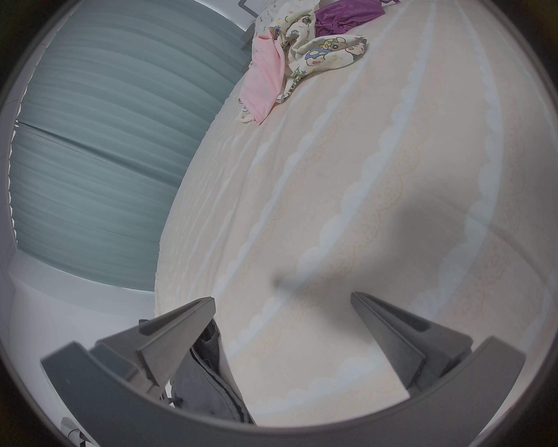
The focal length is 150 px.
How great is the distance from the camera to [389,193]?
8.4 centimetres

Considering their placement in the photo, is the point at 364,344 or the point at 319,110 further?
the point at 319,110

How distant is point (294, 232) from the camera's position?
12.9 cm

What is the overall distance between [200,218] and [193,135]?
1.267 metres

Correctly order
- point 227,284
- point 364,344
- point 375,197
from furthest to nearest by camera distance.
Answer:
point 227,284
point 375,197
point 364,344

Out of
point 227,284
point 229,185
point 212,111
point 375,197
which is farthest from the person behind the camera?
point 212,111

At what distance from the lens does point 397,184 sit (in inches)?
3.18

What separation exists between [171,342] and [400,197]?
0.145m

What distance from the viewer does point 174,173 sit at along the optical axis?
1.230m

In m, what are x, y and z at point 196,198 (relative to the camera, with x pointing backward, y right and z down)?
(-0.423, -0.249, -0.078)

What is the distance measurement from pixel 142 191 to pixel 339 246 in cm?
175.1

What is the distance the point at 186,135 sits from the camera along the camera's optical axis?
1.105m

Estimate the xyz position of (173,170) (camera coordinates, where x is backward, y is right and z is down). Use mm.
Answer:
(-1216, -1003, -506)

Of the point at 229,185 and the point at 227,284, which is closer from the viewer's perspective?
the point at 227,284

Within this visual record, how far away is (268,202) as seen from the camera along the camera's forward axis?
0.164 metres

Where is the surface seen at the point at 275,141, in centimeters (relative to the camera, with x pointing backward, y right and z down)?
(-19.0, -0.4, -11.1)

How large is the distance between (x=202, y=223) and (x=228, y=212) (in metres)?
0.124

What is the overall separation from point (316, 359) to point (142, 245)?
211.4 centimetres

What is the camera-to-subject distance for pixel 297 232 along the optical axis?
0.127 m

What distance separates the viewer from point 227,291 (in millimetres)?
176

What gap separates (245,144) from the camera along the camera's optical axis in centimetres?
26.4

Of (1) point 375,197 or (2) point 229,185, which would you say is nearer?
(1) point 375,197

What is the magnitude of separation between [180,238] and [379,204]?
557 mm
